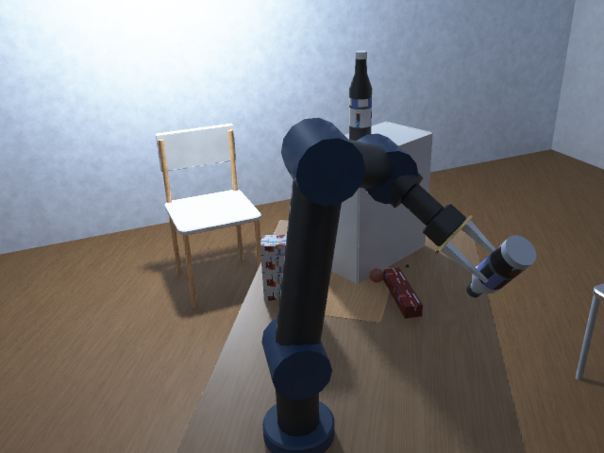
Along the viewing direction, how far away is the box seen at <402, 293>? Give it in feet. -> 4.8 feet
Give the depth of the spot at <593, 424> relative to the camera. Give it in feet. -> 7.5 feet
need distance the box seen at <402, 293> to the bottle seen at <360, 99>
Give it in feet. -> 1.7 feet
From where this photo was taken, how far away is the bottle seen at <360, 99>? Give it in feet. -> 5.0 feet
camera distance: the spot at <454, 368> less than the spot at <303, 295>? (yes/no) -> No
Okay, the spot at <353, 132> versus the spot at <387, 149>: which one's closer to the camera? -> The spot at <387, 149>
